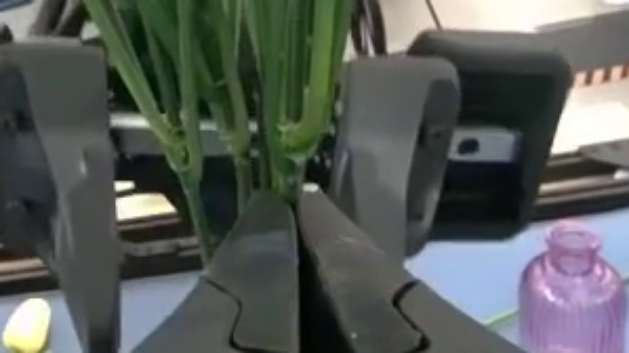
1. Find the depth of the point at [537, 5].
Approx. 3166 millimeters
2. How far does the camera sit from the point at [22, 328]?
Approx. 553 millimeters
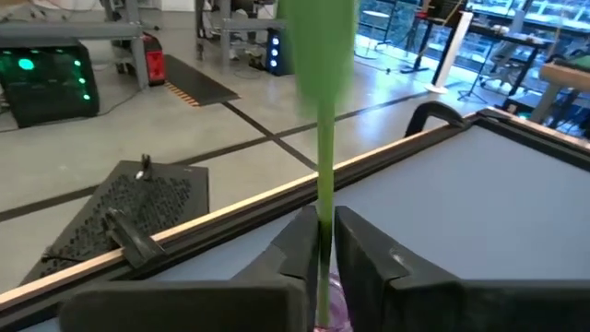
3. Find the depth of the point at [148, 150].
Approx. 1846 millimeters
4. How far does the camera sit from the point at [455, 151]?
Approx. 542 millimeters
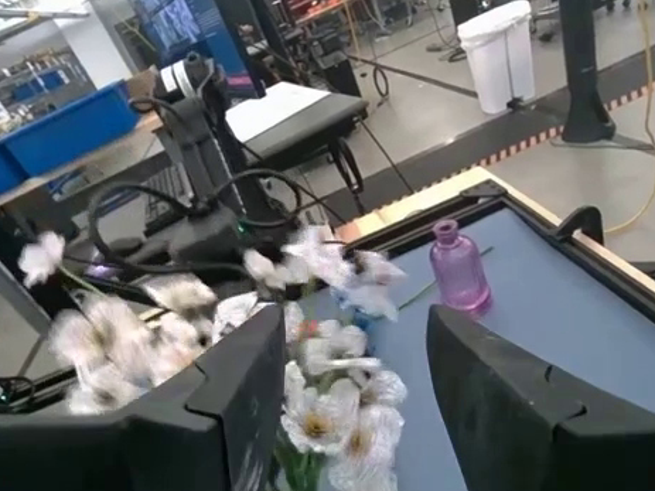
5. Find the depth of the point at [31, 403].
Approx. 786 millimeters
6. How far does the camera sit from the point at [113, 225]?
Approx. 1259 millimeters
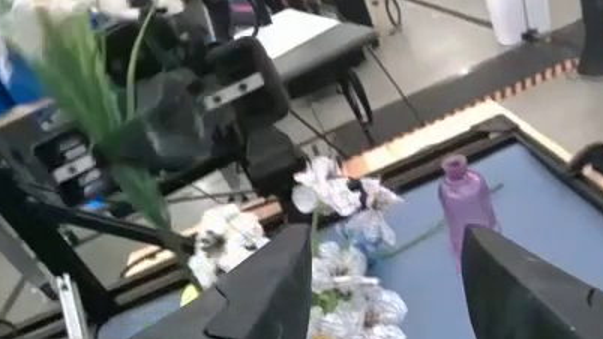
7. Find the depth of the point at [521, 65].
Approx. 2868 millimeters
8. How far does the camera sit from the point at [56, 207]?
Approx. 731 millimeters
